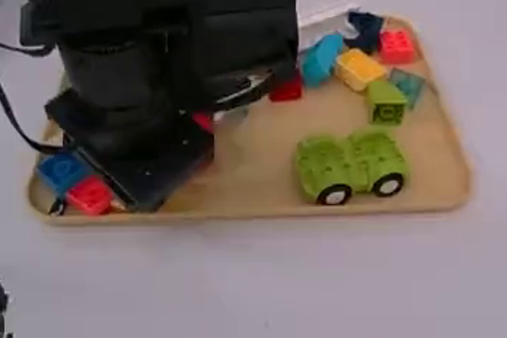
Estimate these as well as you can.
How much farther forward along the approach axis is the green car at (351, 165) than the fingertips? 13.3 inches
Find the left/right offset of the green car at (351, 165) relative to the tips of the gripper. 2.5 inches to the right
